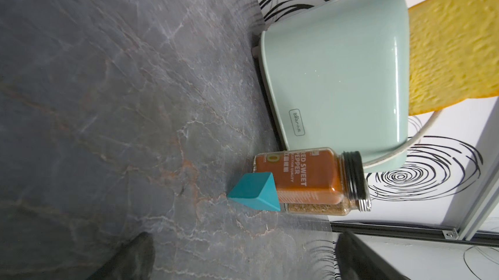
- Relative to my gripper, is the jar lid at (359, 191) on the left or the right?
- Right
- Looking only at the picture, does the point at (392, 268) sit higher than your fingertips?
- No
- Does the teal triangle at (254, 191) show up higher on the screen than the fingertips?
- Yes
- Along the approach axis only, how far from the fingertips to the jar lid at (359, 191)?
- 6.4 cm
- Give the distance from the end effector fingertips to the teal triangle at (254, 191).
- 6.7 cm
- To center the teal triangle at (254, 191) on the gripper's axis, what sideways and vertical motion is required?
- Right 0.9 cm, down 2.8 cm
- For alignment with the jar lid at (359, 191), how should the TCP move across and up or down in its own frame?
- Right 9.9 cm, down 3.3 cm
